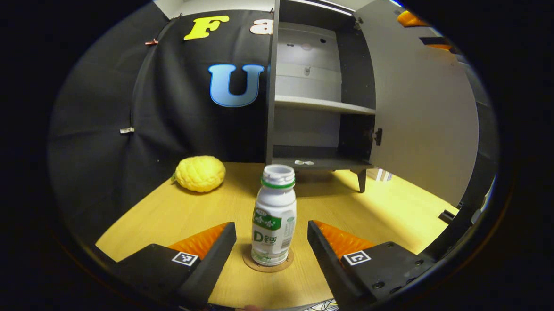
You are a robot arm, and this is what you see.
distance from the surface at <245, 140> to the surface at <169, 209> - 55 cm
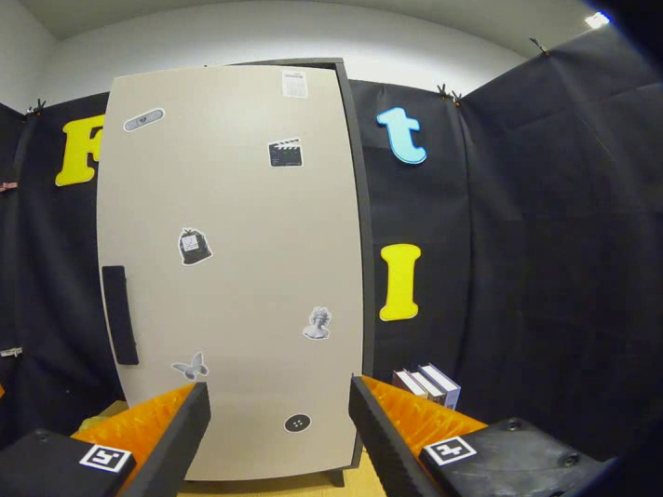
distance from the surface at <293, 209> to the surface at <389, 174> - 69 cm
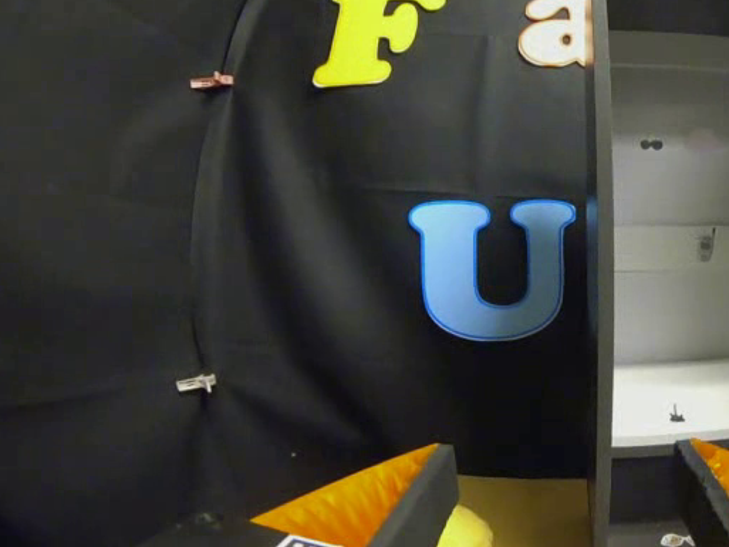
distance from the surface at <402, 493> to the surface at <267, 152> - 91 cm
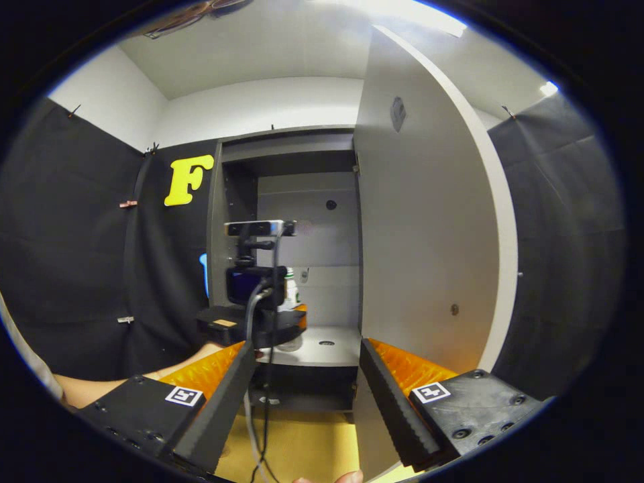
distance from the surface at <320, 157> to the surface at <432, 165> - 44 cm
